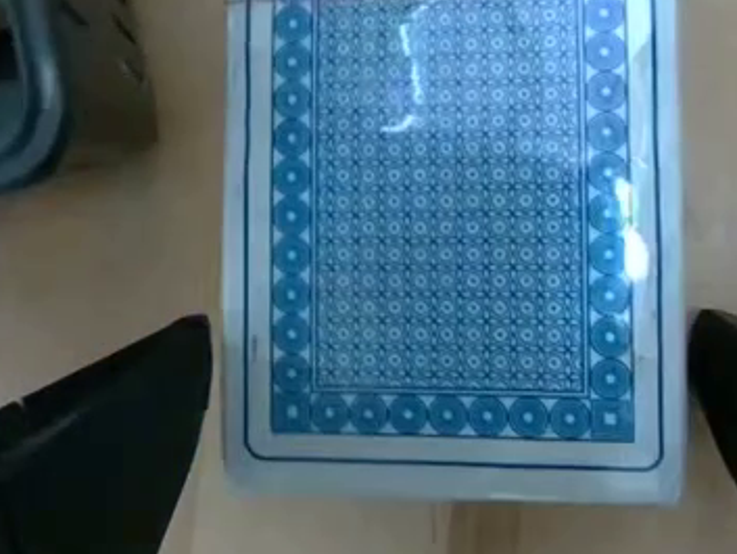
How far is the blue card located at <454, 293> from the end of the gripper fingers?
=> About 23 mm.
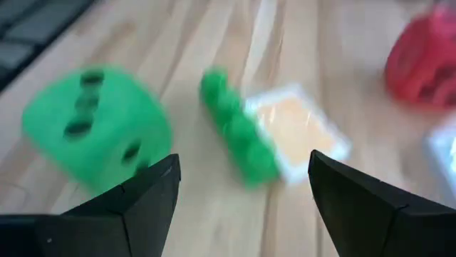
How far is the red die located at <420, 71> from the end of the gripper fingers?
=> About 228 mm.
